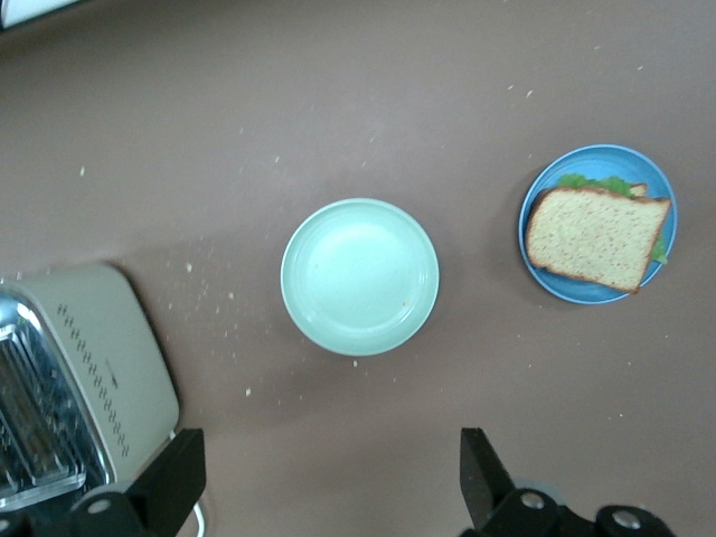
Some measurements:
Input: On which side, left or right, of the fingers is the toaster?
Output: Left.
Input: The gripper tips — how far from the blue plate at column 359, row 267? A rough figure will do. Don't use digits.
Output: Forty centimetres.
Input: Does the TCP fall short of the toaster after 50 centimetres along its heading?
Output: Nope.
